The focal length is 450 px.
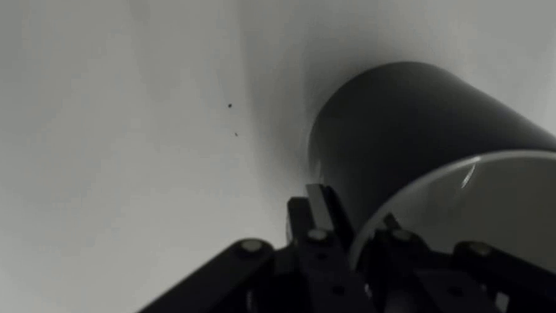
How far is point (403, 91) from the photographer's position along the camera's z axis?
0.534 feet

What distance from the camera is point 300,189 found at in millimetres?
227

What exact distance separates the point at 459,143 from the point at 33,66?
0.590 feet

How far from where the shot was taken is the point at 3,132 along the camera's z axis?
213 millimetres

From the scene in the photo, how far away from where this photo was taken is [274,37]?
0.198m

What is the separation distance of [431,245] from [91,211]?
16.7 centimetres

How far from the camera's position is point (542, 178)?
0.522 ft

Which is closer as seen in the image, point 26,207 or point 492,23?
point 492,23

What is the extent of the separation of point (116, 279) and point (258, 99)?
0.432 feet

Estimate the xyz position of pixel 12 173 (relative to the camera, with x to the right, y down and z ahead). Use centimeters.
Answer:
(-13.4, 0.8, 22.2)

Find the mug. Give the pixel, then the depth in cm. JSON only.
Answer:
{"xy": [410, 113], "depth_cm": 14.7}

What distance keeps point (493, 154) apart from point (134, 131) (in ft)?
0.513

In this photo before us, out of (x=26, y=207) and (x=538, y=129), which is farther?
(x=26, y=207)

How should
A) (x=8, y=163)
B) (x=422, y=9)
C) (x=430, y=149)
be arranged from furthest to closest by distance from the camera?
(x=8, y=163), (x=422, y=9), (x=430, y=149)

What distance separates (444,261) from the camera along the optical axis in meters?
0.125

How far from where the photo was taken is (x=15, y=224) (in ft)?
0.768

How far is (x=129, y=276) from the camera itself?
0.248m

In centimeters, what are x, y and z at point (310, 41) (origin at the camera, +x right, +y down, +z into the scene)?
(1.4, -5.0, 19.9)
